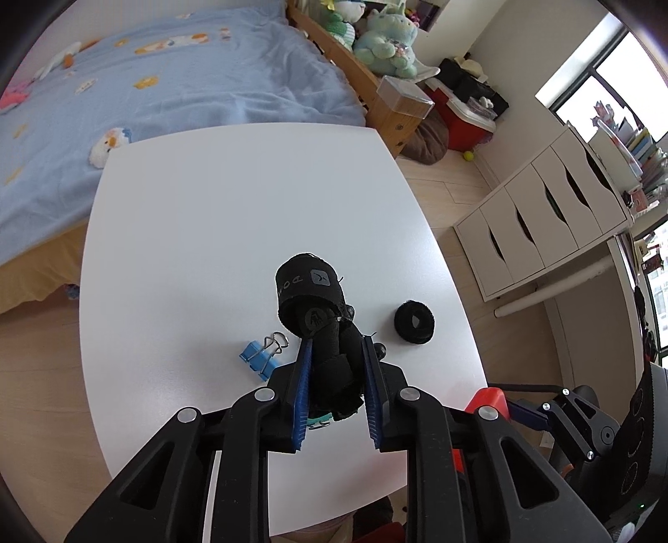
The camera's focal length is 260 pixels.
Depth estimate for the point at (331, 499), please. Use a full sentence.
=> Measured from the camera, the point at (331, 499) is 13.9 cm away.
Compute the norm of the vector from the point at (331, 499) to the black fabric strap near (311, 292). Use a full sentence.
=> The direct distance between the point at (331, 499) and the black fabric strap near (311, 292) works out to 15.5 cm.
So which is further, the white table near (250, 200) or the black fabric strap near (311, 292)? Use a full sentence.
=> Of the white table near (250, 200) and the black fabric strap near (311, 292), the one farther from the camera is the white table.
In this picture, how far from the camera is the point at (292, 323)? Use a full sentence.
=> Along the camera's viewing axis, the point at (292, 323) is 13.0 cm out.
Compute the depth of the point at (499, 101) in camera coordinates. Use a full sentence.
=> The point at (499, 101) lies at roughly 95.4 cm from the camera.
